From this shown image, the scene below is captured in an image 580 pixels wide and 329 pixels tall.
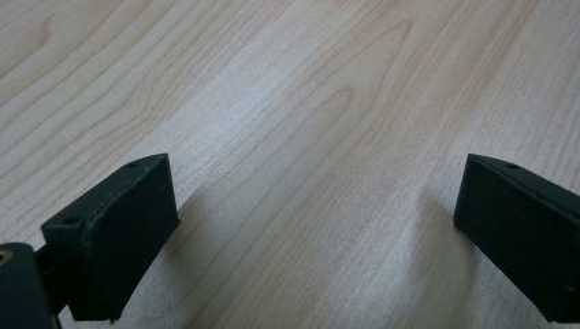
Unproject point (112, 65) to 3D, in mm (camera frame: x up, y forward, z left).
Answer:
(42, 124, 75)

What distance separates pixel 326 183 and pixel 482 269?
0.178 feet

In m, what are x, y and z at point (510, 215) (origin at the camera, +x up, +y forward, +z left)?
(-0.012, 0.070, -0.052)

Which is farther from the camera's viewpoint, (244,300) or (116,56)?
(116,56)

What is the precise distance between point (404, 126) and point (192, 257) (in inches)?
3.42

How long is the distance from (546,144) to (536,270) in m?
0.065

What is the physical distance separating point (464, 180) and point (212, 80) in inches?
3.81

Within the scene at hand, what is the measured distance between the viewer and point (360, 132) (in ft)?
0.361

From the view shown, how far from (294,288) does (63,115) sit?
10.8cm

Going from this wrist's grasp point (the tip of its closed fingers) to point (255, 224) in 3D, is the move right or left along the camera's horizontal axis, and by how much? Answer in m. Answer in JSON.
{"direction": "left", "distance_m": 0.021}

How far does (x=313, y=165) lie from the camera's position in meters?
0.105

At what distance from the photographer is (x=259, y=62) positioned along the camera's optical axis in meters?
0.124

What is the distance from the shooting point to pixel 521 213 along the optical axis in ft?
0.220

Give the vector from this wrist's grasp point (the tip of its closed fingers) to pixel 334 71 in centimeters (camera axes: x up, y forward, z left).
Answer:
(4.5, 0.8, -0.9)

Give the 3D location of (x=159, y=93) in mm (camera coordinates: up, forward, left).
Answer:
(28, 118, 52)

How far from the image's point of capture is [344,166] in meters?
0.105

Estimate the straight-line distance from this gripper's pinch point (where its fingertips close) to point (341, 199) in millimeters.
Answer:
16

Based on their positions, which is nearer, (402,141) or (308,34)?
(402,141)

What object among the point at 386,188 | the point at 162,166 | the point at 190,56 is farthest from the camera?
the point at 190,56

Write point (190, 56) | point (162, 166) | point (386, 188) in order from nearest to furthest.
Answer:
point (162, 166) < point (386, 188) < point (190, 56)

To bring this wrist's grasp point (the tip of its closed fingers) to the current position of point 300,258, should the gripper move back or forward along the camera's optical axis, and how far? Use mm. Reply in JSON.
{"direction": "back", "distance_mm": 21}

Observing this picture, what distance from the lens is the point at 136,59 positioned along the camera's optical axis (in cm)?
12.5

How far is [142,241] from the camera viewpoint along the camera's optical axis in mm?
70

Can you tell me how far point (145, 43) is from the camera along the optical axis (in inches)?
5.08

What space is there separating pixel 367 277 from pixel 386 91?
7.1 cm

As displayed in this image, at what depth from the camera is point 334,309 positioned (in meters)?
0.086

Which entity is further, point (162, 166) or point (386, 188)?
point (386, 188)
